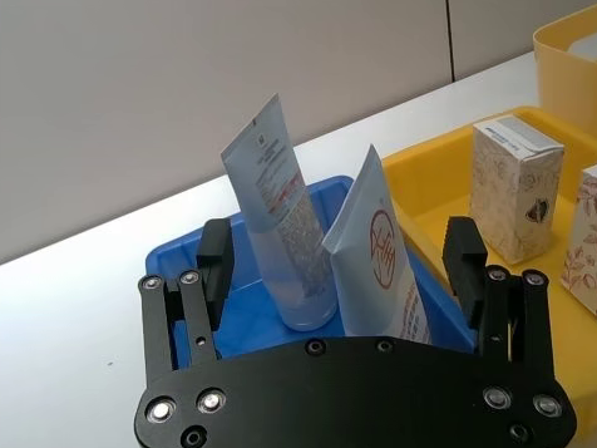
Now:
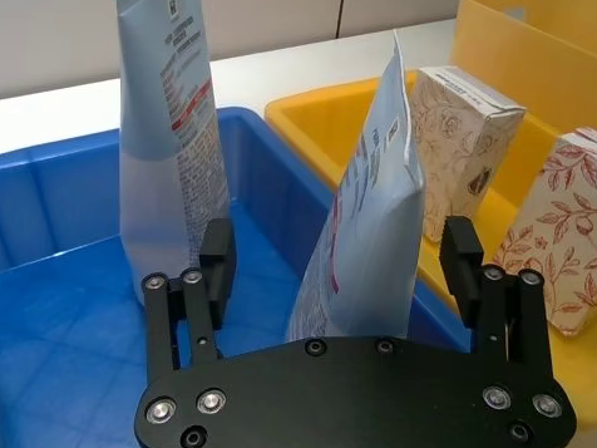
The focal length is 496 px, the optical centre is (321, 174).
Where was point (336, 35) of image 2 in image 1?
[453, 79]
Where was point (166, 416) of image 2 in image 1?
on the gripper
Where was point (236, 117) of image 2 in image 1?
[337, 183]
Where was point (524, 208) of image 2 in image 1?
[574, 231]
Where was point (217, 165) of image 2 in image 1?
[312, 227]
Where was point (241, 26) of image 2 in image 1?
[363, 94]
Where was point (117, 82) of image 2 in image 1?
hidden
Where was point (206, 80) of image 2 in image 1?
[294, 174]
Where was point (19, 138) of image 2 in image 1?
[211, 212]
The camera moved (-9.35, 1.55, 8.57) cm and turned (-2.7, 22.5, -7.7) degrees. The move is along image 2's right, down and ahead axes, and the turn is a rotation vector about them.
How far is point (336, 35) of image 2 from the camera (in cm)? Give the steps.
Same point in image 1: (453, 79)
Lens distortion: small
Corrected for the turn = (453, 79) rotated by (2.7, -22.5, 7.7) degrees = (269, 63)
Disparity in x = 269 − 336 = -67 px
Pixels from centre = 269 − 321 = -52 px
Depth = (focal length × move right − pixels from centre × move ahead) / disparity = (496 × (-9.35) − (-52) × 8.57) / (-67) = (-4637.6 − (-445.64)) / (-67) = -4191.96 / (-67) = 62.6 cm
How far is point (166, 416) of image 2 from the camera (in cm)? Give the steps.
Same point in image 1: it moves with the camera, so can't triangulate
Depth by eye ≈ 10.1 cm
